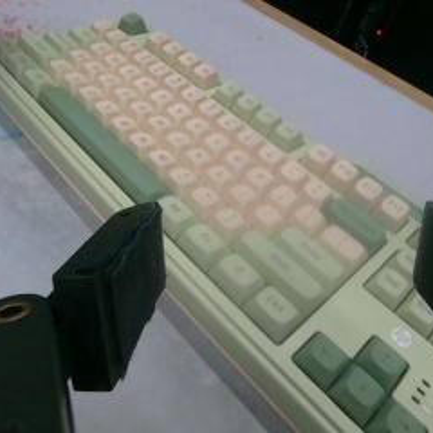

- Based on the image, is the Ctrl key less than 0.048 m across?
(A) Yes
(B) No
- A
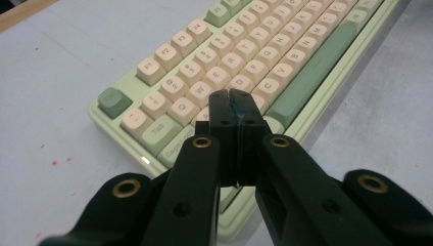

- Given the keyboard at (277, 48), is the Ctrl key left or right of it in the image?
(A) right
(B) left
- B
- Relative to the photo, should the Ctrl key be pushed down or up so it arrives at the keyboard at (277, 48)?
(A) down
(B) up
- B
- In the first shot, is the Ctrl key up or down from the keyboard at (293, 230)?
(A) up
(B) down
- B
